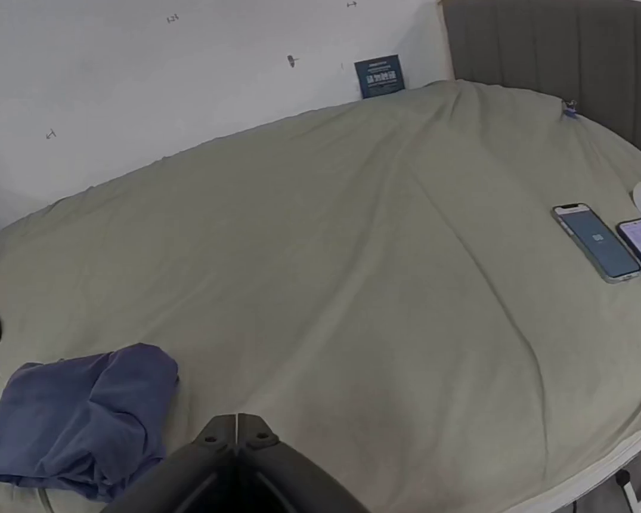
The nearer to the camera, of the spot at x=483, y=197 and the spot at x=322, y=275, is the spot at x=322, y=275.
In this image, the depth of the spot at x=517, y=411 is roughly 23.2 centimetres.
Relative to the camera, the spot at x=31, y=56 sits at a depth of 80.9 centimetres.
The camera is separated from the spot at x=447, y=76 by 120.6 centimetres.
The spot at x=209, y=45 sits 99.9 centimetres from the camera.
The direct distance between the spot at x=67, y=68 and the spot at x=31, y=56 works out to 17.7 centimetres.
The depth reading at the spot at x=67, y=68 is 88.8 centimetres.
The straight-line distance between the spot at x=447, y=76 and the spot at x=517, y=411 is 133.1 centimetres.
